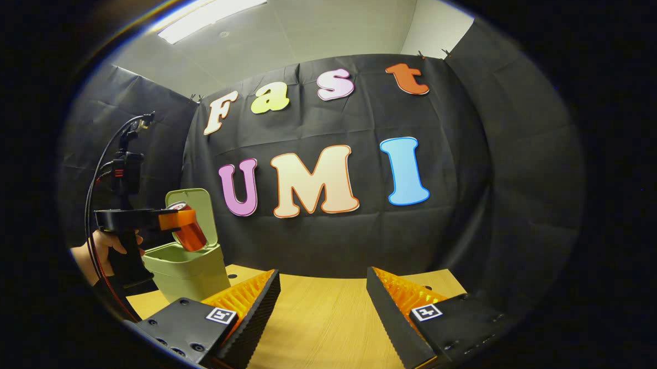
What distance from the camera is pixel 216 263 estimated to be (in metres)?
0.36

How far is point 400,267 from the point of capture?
63.8 cm

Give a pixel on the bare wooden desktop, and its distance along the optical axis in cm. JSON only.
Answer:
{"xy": [323, 324], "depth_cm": 36.6}

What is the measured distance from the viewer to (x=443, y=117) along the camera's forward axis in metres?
0.65

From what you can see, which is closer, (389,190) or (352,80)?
(389,190)

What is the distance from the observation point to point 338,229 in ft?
2.33

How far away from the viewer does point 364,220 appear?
68.8cm

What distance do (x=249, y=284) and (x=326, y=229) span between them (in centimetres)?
62.8

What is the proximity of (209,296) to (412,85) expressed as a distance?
1245mm

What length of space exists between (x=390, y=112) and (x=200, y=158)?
3.748 ft

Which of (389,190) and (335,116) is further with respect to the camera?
(335,116)

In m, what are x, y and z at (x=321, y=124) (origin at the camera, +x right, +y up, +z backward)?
(-0.031, 0.322, -0.788)

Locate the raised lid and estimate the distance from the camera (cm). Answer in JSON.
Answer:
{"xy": [201, 208], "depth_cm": 43.8}

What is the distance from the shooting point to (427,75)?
2.283ft

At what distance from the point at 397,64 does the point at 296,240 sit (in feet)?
3.99

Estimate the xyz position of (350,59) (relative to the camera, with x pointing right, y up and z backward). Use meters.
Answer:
(0.138, 0.864, -0.806)

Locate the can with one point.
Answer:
[190,230]

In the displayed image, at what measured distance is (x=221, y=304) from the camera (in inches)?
2.79

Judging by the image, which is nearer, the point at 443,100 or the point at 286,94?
the point at 443,100

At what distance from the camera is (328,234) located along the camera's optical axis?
71.6cm
